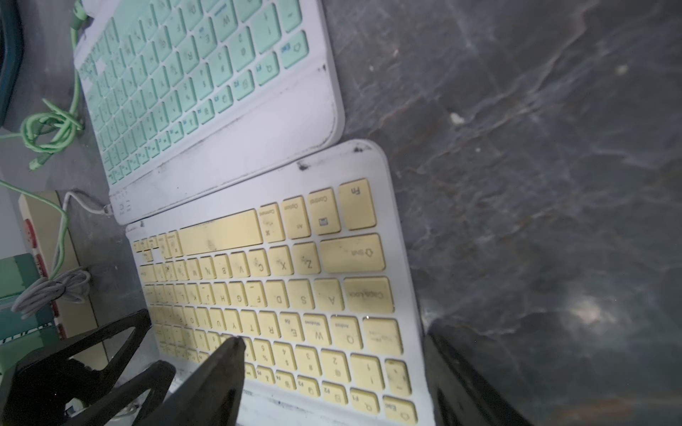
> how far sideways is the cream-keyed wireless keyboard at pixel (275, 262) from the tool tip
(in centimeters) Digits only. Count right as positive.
-3.2
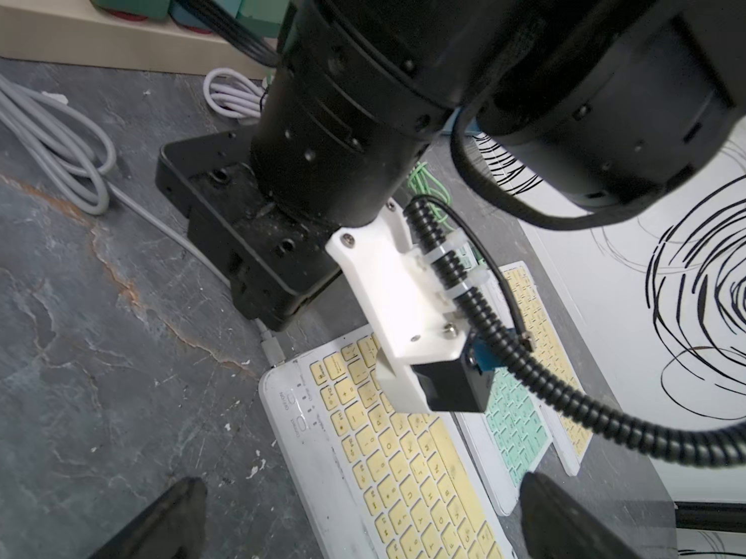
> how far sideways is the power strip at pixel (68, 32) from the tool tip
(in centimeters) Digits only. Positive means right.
-16.2
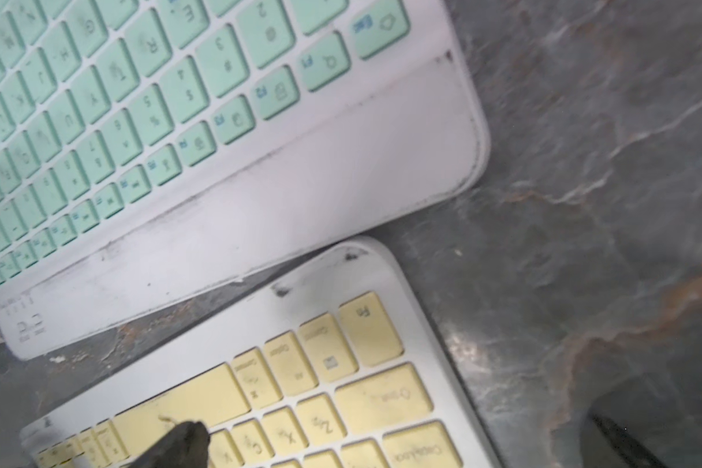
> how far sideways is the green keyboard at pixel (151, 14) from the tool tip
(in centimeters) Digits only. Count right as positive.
-7.3
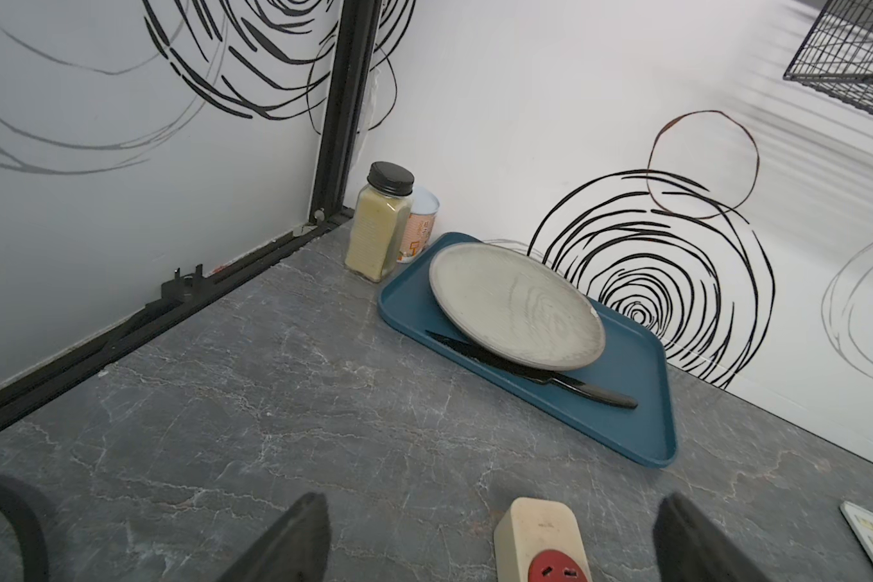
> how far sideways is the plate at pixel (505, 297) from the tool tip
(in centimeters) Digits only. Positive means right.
1.2
